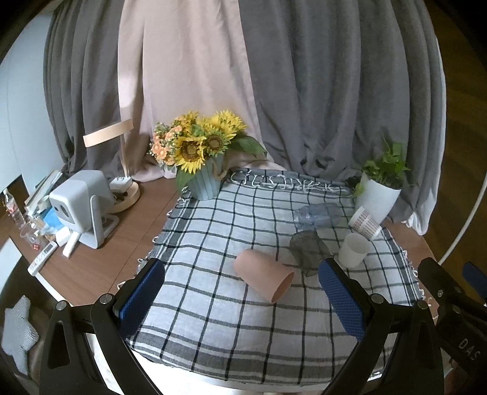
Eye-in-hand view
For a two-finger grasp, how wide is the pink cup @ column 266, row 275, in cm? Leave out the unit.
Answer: 6.7
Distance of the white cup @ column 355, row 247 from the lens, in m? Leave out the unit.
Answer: 0.356
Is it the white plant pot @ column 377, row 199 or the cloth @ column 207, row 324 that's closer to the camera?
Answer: cloth
